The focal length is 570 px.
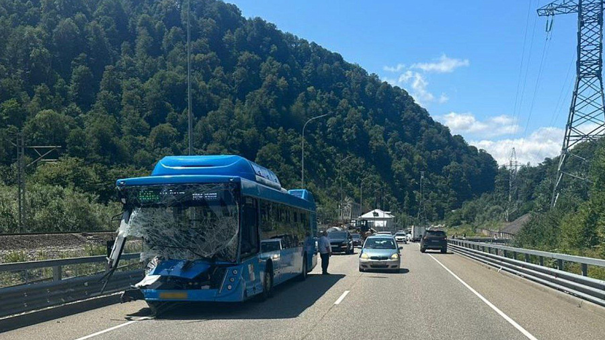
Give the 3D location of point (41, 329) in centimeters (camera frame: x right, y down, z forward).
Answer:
(-474, 290, 1031)

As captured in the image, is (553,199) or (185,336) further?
(553,199)

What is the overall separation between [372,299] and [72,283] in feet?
23.5

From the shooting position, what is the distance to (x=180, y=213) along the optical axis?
482 inches

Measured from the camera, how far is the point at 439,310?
12.4 meters

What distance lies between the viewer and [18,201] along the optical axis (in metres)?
50.0

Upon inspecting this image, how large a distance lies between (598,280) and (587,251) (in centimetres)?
1353

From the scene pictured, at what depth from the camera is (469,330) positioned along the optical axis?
9.89m

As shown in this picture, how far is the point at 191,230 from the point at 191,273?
0.96m

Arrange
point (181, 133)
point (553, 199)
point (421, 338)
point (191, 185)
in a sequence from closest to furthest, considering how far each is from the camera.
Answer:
1. point (421, 338)
2. point (191, 185)
3. point (553, 199)
4. point (181, 133)

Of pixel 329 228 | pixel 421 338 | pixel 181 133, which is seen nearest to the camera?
pixel 421 338

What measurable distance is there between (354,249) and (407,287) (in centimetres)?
3587

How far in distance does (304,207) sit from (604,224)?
716 inches

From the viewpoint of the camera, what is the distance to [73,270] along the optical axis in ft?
45.3

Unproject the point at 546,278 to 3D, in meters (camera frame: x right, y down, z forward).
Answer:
(7.45, 3.31, 17.31)

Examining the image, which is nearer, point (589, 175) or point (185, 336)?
point (185, 336)

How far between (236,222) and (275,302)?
3125mm

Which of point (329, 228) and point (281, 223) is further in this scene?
point (329, 228)

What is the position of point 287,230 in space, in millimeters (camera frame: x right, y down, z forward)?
(-457, 1818, 17156)

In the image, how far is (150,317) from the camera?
11.8m

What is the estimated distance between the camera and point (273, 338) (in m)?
9.09

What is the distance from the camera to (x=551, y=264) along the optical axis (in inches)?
820

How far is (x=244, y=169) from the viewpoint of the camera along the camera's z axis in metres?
13.5
